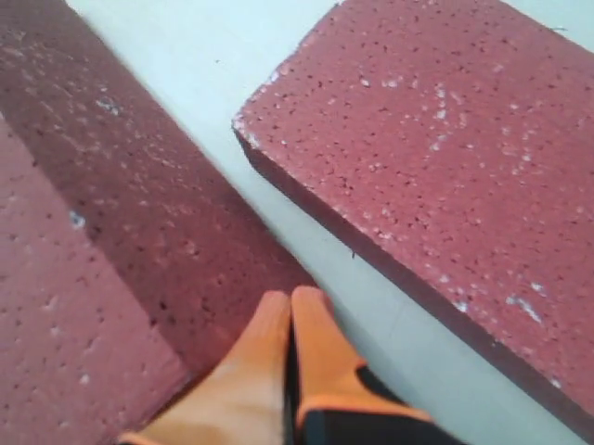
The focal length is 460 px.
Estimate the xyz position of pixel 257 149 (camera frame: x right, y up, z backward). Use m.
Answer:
(-0.016, 0.022, -0.188)

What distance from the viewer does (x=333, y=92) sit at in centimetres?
19.0

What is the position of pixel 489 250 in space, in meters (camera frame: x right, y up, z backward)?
(0.070, -0.017, -0.166)

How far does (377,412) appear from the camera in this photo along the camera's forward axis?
0.067 metres

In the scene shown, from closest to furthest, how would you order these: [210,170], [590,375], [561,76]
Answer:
[590,375] → [561,76] → [210,170]

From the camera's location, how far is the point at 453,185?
0.572 ft

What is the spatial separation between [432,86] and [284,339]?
0.135m

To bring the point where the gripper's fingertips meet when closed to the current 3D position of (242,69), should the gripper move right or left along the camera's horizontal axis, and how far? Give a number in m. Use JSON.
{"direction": "left", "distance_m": 0.029}

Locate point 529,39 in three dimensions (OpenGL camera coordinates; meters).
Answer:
(0.096, 0.067, -0.189)

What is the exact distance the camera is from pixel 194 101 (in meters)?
0.253

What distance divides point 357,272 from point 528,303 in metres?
0.077

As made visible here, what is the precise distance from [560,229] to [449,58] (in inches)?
3.13

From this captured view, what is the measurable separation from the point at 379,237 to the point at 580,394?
0.082m

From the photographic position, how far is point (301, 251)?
0.733 ft

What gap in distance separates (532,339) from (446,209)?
5.2cm

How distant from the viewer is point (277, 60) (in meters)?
0.255

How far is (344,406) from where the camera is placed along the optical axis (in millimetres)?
68

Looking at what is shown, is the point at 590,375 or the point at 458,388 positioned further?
the point at 458,388

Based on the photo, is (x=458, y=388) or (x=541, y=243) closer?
(x=541, y=243)

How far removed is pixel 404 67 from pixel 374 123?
2.8 cm

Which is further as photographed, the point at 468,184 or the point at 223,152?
the point at 223,152

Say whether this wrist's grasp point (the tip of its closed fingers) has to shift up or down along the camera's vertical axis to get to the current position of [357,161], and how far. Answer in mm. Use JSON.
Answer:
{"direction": "up", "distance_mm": 48}

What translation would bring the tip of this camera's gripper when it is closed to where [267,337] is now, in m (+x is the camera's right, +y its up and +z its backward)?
(-0.005, 0.006, 0.031)

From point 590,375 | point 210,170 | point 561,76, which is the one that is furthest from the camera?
point 210,170

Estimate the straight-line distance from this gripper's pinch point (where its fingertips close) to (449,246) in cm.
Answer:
7.6

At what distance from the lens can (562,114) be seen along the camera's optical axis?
178 mm

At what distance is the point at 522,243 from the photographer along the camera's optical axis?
0.166 metres
